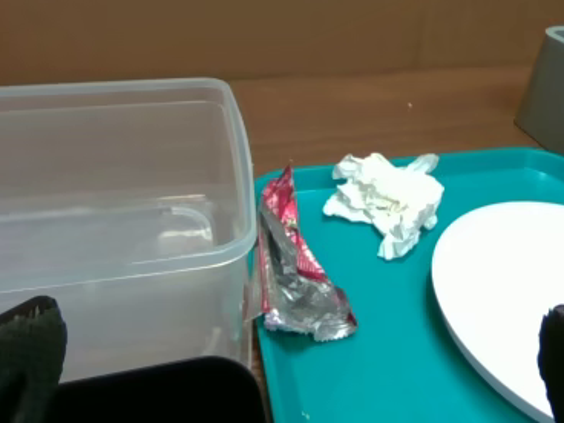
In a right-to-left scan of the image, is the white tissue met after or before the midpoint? before
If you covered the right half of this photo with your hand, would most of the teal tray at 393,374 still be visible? no
